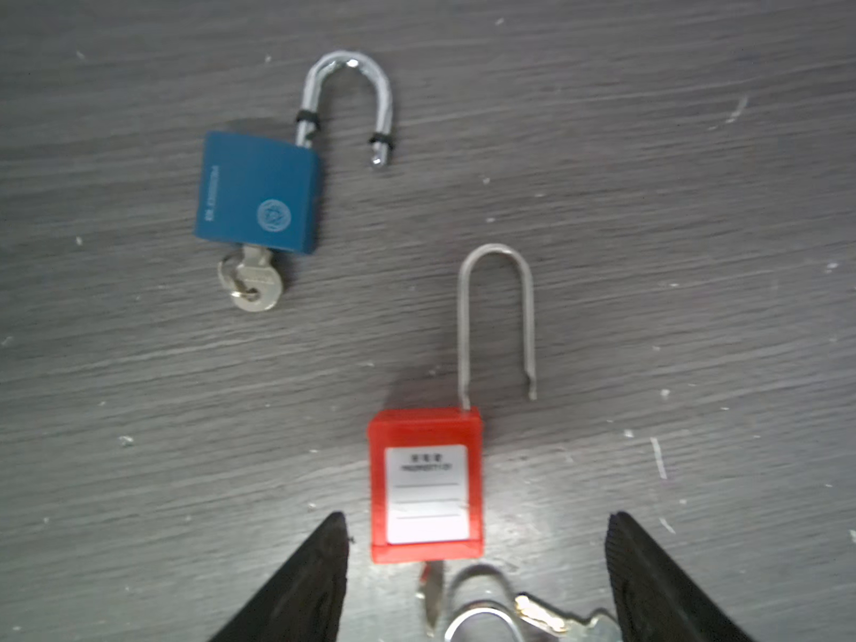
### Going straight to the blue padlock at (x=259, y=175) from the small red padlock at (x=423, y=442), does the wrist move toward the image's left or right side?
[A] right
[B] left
B

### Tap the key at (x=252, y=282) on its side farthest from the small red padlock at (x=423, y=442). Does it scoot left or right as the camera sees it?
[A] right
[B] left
A

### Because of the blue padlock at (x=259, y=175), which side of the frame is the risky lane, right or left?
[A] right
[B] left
B

